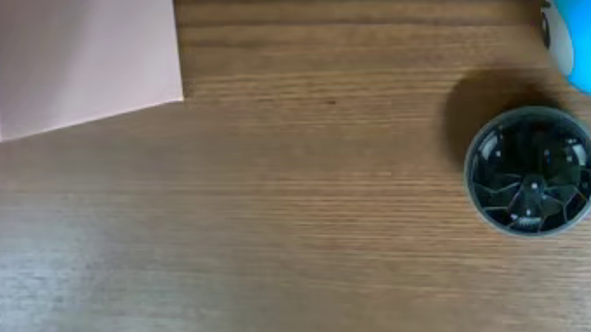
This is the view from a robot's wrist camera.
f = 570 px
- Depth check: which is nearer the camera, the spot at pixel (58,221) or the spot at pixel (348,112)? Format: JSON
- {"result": "spot at pixel (348,112)"}
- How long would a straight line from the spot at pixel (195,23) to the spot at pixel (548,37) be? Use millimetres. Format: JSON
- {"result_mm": 155}
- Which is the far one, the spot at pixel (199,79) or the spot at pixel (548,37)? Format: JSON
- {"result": "spot at pixel (199,79)"}
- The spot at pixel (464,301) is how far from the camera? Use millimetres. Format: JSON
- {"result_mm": 253}
